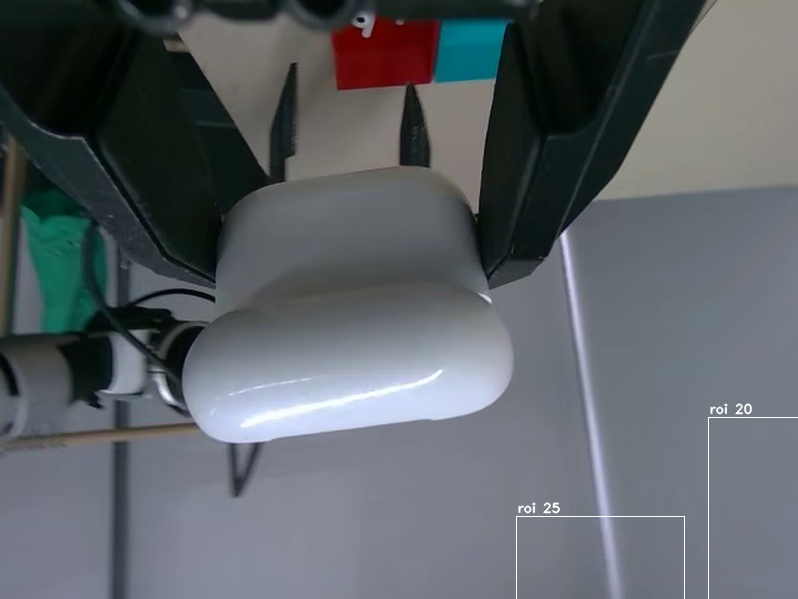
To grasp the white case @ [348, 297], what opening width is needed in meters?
0.048

